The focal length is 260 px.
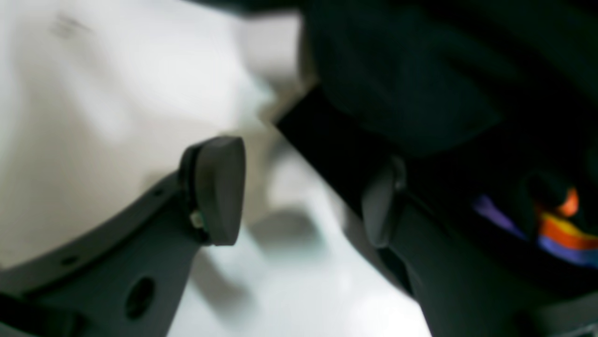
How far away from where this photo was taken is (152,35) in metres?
0.149

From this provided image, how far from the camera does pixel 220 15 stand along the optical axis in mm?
153

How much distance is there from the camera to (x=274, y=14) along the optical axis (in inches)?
6.10

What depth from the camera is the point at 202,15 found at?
0.498 feet

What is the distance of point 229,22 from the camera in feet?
0.502

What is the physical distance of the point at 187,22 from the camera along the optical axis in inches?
5.95

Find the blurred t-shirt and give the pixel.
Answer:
(421,94)

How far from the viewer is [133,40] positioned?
0.148 meters
